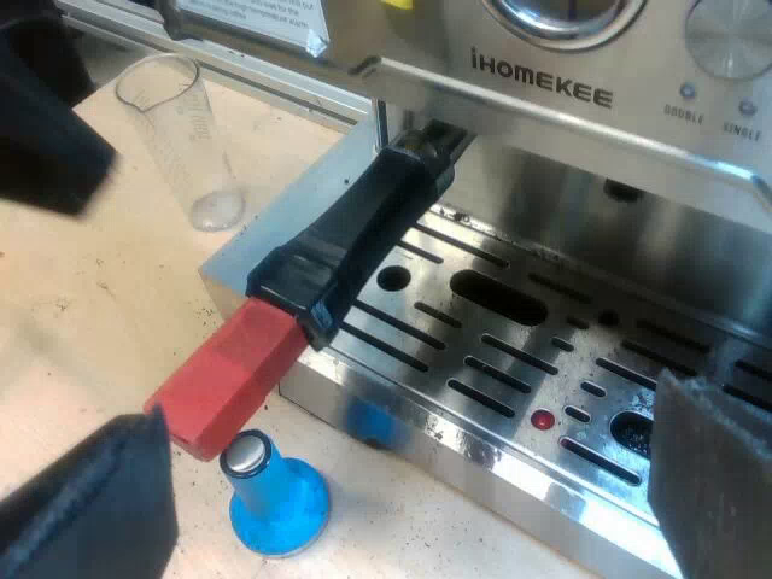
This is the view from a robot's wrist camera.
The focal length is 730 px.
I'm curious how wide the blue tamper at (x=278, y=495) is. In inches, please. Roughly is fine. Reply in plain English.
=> From the image, the width of the blue tamper at (x=278, y=495) is estimated at 2in.
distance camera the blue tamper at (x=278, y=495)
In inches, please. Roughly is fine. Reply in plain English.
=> The blue tamper at (x=278, y=495) is at a depth of 14in.
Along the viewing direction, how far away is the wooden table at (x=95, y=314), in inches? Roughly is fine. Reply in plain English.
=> The z-distance from the camera to the wooden table at (x=95, y=314) is 19in.
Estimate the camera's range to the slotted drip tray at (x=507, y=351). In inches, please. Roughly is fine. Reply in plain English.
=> Seen from the camera, the slotted drip tray at (x=507, y=351) lies at a depth of 15in.
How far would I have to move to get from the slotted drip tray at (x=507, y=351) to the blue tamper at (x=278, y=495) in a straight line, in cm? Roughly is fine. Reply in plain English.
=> A straight line from the slotted drip tray at (x=507, y=351) to the blue tamper at (x=278, y=495) would be 13cm long.
